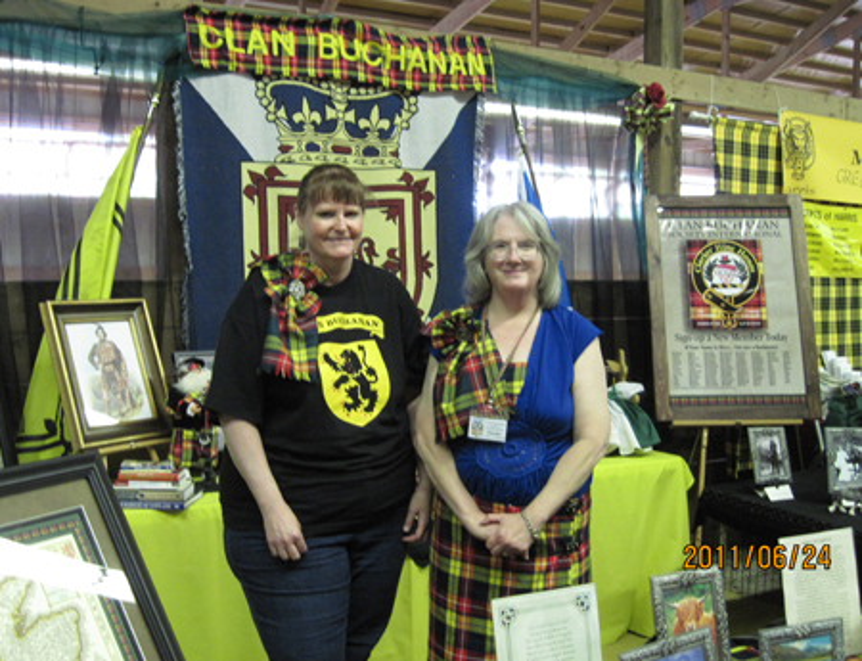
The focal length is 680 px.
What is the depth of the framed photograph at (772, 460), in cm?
242.0
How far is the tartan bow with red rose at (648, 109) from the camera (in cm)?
297.7
